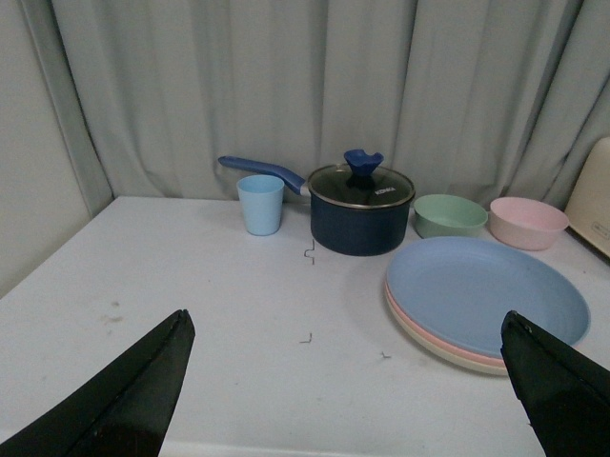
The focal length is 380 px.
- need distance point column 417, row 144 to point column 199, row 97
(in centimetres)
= 37.0
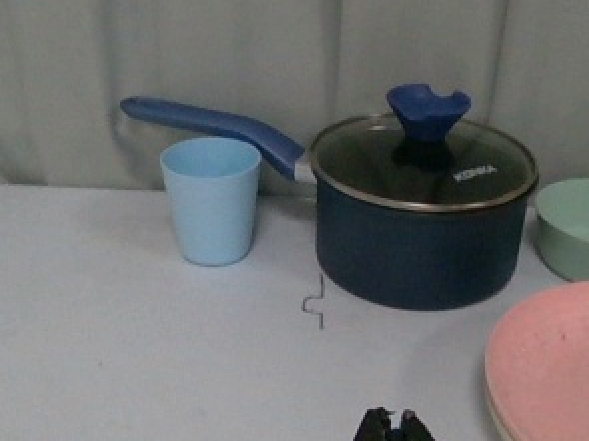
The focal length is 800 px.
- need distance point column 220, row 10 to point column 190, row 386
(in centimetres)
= 29.4
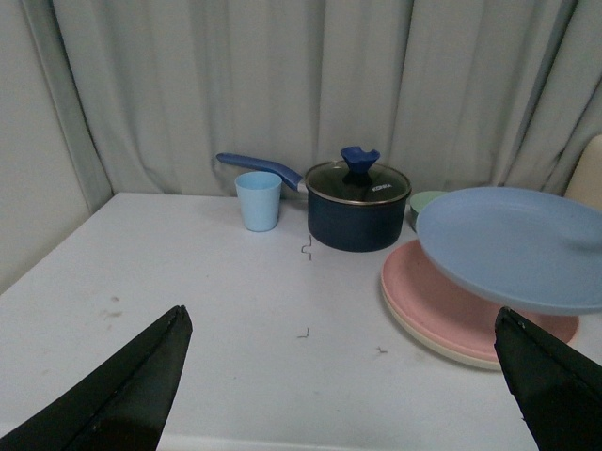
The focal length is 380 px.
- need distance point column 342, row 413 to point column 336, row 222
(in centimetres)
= 28.2
